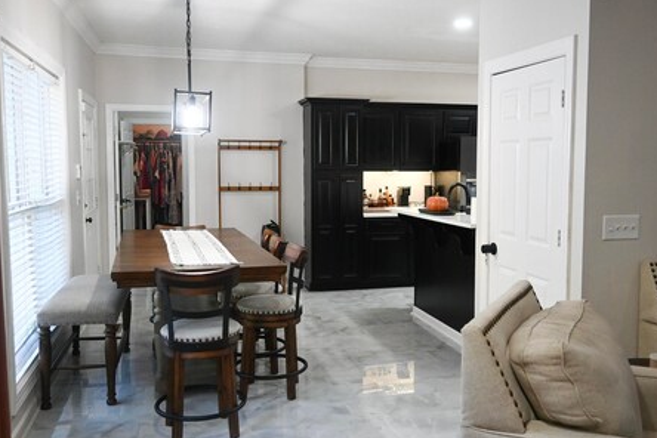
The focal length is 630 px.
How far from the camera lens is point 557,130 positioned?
130 inches

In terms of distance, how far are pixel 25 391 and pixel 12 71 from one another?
1.81 meters

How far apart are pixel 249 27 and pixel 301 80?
1587 mm

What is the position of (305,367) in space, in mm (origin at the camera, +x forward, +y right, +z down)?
(4153, -149, 980)

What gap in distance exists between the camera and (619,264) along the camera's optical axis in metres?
3.18

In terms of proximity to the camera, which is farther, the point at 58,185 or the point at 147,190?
the point at 147,190

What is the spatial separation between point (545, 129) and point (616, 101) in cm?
41

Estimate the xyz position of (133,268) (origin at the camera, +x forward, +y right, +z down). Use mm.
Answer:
(3467, -1055, 269)

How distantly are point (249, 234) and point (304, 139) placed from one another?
1269 millimetres

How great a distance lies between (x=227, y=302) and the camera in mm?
3186

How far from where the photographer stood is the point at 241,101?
7145 millimetres

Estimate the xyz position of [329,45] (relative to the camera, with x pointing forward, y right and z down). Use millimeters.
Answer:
(6539, 11, -1816)

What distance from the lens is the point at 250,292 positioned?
450 cm

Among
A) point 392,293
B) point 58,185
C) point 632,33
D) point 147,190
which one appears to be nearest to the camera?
point 632,33

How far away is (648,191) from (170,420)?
2777 mm

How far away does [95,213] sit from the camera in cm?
648

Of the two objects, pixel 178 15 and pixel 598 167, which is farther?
pixel 178 15

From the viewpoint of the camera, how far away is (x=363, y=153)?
711 centimetres

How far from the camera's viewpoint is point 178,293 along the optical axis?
3148mm

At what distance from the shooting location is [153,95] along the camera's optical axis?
6.93 m

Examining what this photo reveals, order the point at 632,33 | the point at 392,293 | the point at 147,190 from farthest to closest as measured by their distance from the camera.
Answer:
the point at 147,190, the point at 392,293, the point at 632,33

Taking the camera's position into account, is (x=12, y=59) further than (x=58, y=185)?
No

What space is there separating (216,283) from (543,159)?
1884 mm
